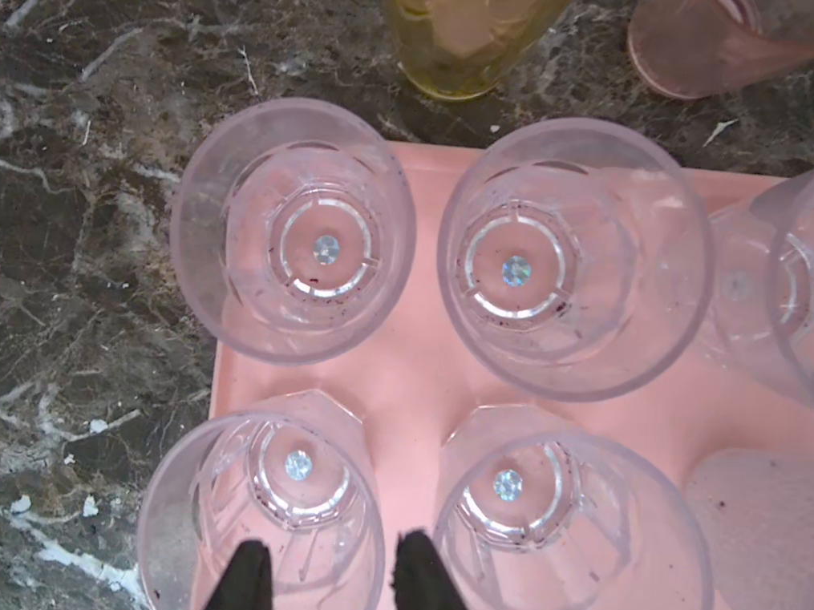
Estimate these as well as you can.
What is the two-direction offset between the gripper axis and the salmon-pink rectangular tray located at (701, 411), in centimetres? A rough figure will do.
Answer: 17 cm right, 8 cm down
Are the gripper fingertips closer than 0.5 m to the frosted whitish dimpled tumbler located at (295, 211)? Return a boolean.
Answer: true
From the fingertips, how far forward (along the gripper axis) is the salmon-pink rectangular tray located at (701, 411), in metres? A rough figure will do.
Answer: about 0.13 m
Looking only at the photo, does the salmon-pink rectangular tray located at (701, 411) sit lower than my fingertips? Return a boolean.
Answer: false
